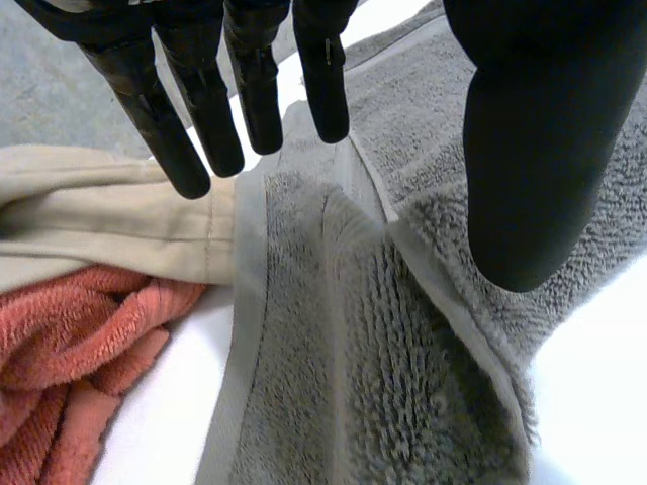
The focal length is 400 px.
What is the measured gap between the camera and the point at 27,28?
1.532 feet

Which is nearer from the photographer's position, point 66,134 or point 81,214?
point 81,214

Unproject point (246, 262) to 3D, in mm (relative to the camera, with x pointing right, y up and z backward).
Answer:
(-43, -9, -219)

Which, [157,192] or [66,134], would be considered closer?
[157,192]

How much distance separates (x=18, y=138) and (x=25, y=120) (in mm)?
24

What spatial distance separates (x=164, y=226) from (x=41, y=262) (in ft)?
0.189

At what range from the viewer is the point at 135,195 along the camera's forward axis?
211mm

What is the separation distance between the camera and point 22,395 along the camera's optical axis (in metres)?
0.158

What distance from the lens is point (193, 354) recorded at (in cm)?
20.9

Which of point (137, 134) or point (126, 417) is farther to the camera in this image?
point (137, 134)

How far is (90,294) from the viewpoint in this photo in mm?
192

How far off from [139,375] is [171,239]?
7.3 centimetres

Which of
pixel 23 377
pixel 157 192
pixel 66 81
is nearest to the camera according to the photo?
pixel 23 377

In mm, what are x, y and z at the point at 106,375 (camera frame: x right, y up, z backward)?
(-109, -65, -196)

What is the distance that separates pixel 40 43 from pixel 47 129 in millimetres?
101

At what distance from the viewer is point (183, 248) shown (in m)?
0.215

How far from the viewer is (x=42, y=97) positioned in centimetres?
49.3

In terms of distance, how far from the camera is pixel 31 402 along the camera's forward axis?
164 mm

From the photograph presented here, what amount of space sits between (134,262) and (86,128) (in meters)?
0.427

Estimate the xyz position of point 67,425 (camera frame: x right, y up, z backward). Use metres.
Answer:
(-0.117, -0.082, -0.179)

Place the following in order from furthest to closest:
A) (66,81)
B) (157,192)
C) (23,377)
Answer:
(66,81) > (157,192) > (23,377)

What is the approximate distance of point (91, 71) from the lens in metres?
0.515

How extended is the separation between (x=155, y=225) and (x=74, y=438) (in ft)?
0.345
